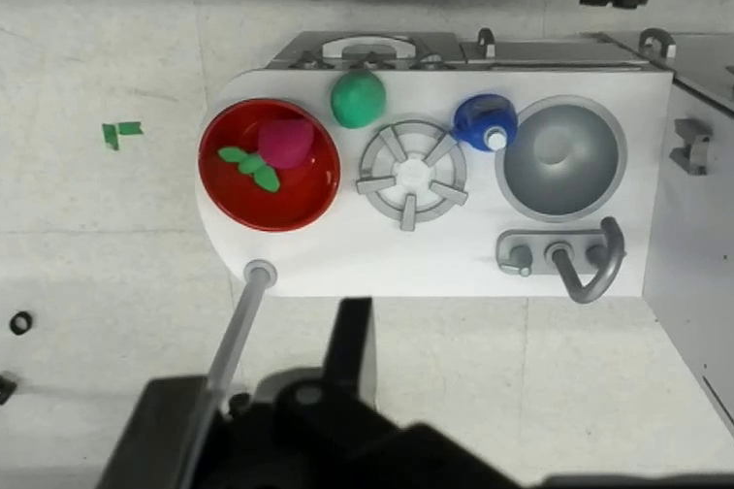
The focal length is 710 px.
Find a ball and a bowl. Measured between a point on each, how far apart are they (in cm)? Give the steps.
Ball: at (359, 98), depth ≈ 79.3 cm
Bowl: at (249, 208), depth ≈ 83.8 cm
Offset across the image ≈ 18.0 cm
Depth offset = 83.8 − 79.3 = 4.5 cm
Straight-line distance = √(offset across the image² + depth offset²) = √(18.0² + 4.5²) = 18.6 cm
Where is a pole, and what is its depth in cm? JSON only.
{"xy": [241, 317], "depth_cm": 83.7}
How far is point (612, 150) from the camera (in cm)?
86.3
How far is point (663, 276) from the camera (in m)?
0.849
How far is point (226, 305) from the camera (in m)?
1.442
